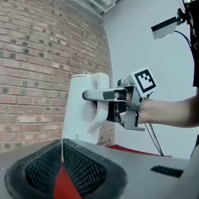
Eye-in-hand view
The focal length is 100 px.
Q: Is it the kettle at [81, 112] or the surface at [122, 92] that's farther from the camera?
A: The kettle at [81, 112] is further.
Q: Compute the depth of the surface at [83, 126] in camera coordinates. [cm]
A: Roughly 30 centimeters from the viewpoint.
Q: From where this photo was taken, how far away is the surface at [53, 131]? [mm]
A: It's about 632 millimeters away.
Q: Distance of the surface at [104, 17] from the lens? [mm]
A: The surface at [104, 17] sits about 1383 millimeters away.
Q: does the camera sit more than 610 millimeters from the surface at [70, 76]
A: yes
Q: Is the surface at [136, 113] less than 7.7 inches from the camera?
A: no
